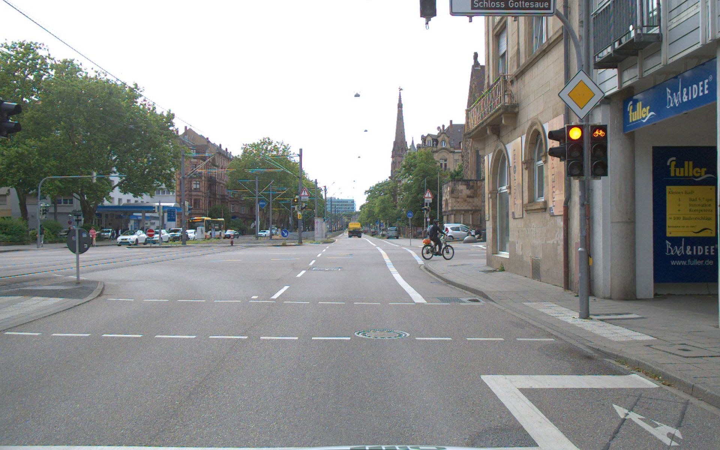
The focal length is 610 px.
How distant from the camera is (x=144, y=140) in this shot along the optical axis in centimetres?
7316

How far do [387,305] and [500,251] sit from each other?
10.1 meters

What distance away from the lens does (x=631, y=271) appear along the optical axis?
39.6ft

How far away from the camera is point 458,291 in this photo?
575 inches

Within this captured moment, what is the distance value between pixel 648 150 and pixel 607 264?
2356mm

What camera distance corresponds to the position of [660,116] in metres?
10.7

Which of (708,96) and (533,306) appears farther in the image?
(533,306)

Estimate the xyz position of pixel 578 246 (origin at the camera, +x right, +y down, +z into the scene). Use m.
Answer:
(4.59, 0.52, 13.09)

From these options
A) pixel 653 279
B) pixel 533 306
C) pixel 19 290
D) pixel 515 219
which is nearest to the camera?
pixel 533 306

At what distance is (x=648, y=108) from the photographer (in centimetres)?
1114

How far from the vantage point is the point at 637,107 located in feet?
38.0

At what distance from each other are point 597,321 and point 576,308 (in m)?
1.49

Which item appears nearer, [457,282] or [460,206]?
[457,282]

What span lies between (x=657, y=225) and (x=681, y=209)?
57cm

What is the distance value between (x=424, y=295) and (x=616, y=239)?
4190 millimetres

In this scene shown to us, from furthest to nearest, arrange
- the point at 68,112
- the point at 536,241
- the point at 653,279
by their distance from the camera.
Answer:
the point at 68,112 → the point at 536,241 → the point at 653,279

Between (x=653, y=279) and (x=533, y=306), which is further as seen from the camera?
(x=653, y=279)

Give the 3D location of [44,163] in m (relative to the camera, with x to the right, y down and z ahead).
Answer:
(-34.38, -5.92, 64.73)

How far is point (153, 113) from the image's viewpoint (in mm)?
74716

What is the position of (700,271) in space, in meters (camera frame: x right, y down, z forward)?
(6.82, 0.98, 12.34)

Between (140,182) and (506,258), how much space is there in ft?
211

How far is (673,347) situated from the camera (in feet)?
23.7

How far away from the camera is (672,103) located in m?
10.3
